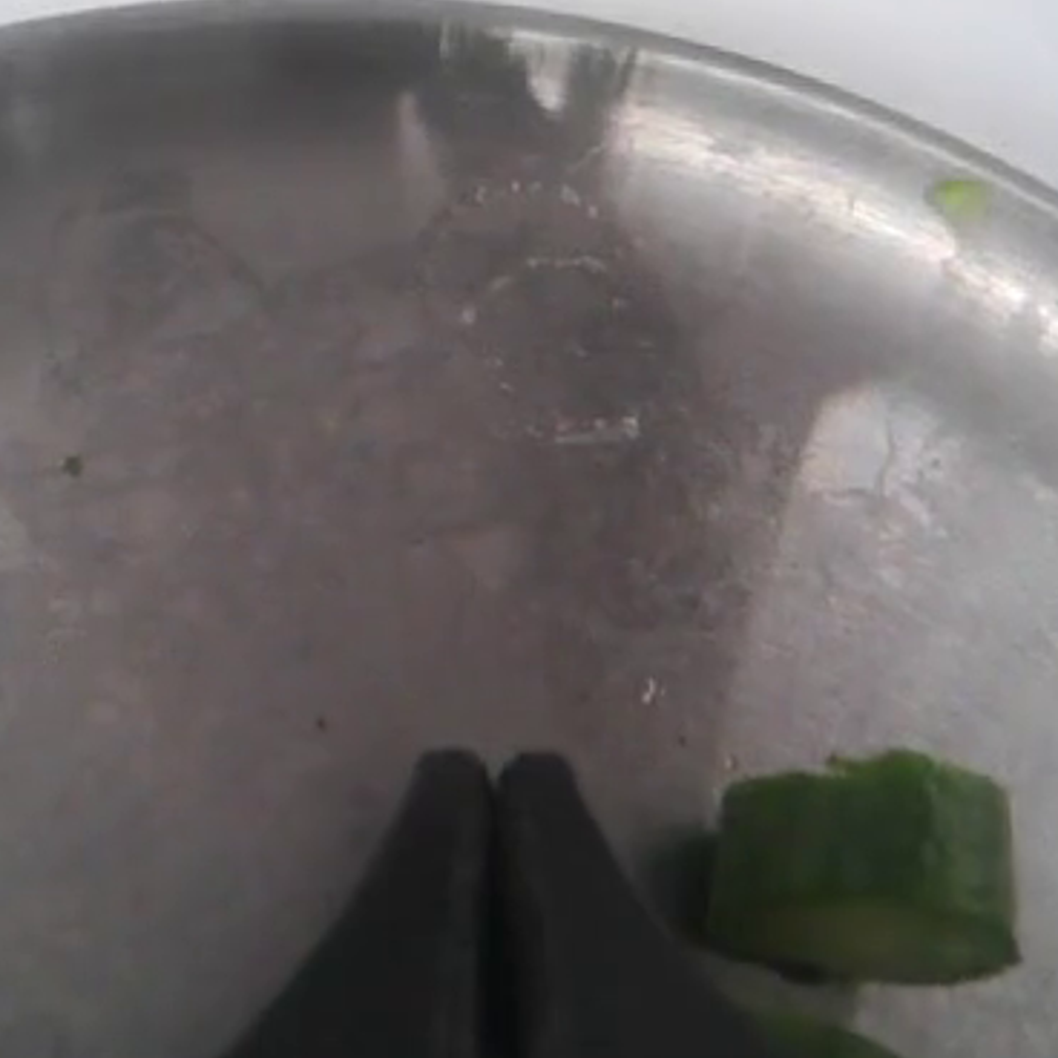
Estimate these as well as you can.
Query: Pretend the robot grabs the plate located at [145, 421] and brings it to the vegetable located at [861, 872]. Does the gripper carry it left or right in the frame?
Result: right
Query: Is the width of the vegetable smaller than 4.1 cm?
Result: Yes.
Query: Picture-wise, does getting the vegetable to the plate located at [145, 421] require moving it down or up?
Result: up
